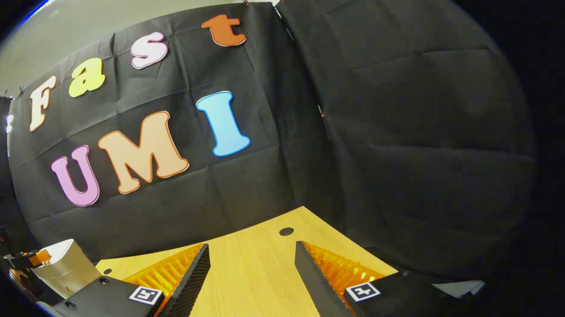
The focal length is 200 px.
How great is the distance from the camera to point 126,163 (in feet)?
2.278

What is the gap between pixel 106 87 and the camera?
0.614 metres

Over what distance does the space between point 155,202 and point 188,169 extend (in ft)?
0.813

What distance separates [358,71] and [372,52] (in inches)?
5.32

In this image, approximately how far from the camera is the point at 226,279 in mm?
503

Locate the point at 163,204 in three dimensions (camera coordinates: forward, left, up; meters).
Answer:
(0.778, 0.550, -0.240)

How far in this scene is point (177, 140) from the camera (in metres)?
0.797

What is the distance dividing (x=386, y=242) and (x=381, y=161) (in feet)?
1.786

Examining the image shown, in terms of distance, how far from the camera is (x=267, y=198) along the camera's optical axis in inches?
37.59

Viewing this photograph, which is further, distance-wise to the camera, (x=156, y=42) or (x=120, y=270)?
(x=156, y=42)

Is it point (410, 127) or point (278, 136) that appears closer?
point (410, 127)

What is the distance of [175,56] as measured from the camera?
2.514 feet

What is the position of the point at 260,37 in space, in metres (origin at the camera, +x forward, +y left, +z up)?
(0.894, 0.083, 0.761)

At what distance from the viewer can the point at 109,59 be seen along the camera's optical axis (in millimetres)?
592

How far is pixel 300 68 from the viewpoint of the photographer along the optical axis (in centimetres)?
100.3

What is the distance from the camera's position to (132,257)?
0.664 m

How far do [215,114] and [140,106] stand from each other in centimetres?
36.8

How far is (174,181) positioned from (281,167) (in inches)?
20.50

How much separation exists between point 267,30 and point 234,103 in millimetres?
567

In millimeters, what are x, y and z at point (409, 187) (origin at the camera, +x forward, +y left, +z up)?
(755, -588, -127)
